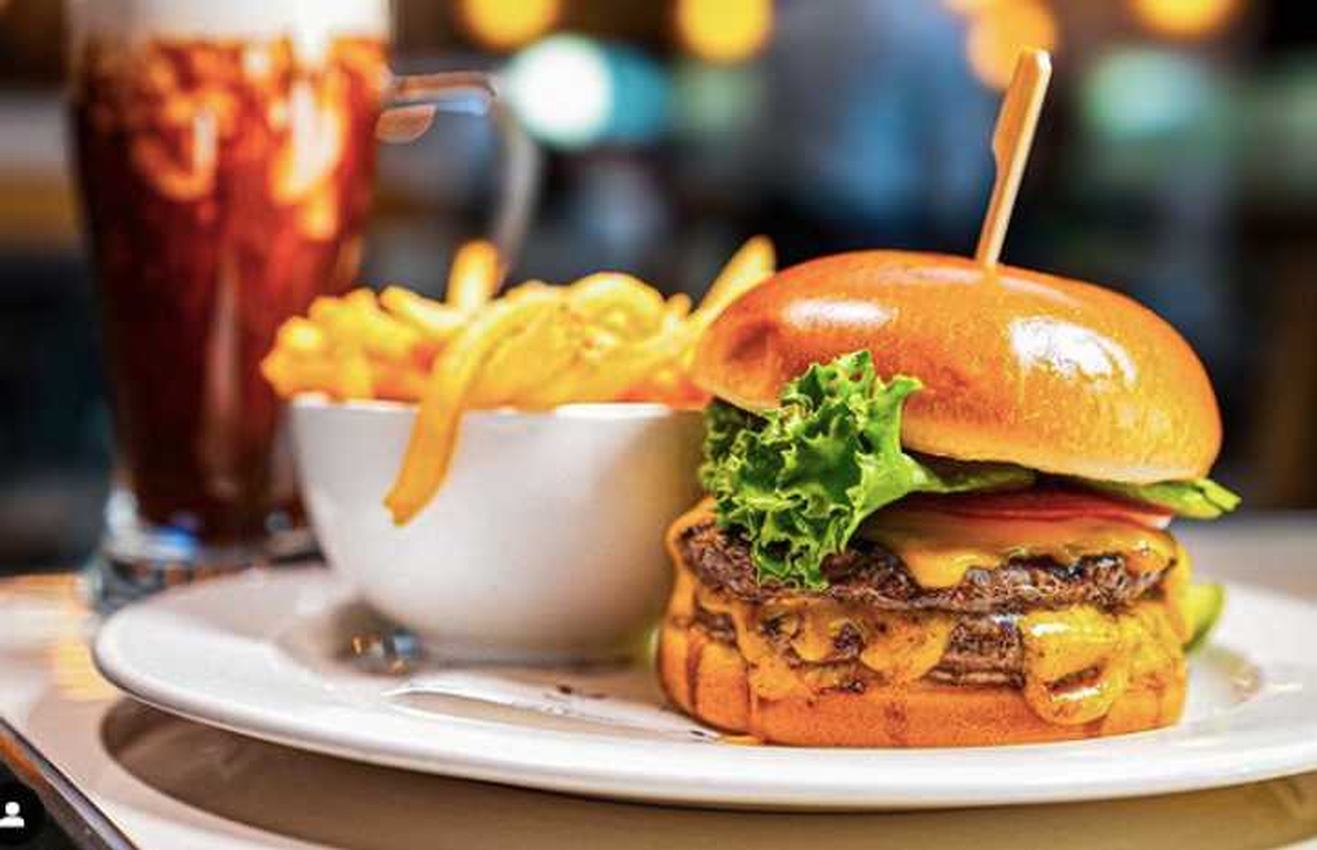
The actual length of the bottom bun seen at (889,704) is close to 0.111m.
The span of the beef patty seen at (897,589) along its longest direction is 0.099m.
